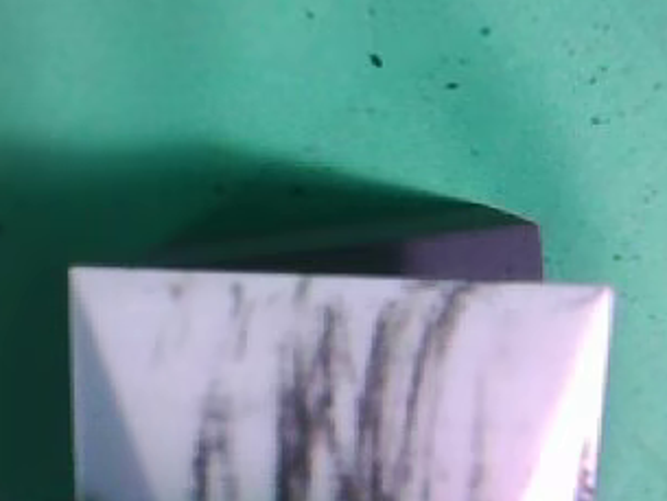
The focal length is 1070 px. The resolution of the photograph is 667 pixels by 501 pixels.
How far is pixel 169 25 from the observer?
21.7cm

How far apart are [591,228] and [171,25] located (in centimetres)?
9.4

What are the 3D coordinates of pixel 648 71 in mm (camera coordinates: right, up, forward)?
(62, 36, 214)

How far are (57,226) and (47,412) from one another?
1.50 inches

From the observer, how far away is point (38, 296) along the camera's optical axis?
0.218 meters

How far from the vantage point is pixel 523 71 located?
0.213 m

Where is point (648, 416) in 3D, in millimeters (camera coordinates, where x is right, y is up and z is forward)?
(64, -34, 218)

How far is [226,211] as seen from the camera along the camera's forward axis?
21.6 centimetres

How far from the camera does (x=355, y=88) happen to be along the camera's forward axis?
0.214m

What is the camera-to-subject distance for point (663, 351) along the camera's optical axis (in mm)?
217

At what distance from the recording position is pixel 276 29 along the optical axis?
8.45 inches

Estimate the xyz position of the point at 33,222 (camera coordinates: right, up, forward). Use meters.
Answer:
(-0.061, 0.006, 0.218)

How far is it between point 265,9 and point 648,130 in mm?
80

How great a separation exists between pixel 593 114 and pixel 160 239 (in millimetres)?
90

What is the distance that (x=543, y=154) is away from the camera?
0.705 ft

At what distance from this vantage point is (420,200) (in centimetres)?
21.4

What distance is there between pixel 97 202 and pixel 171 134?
20 millimetres
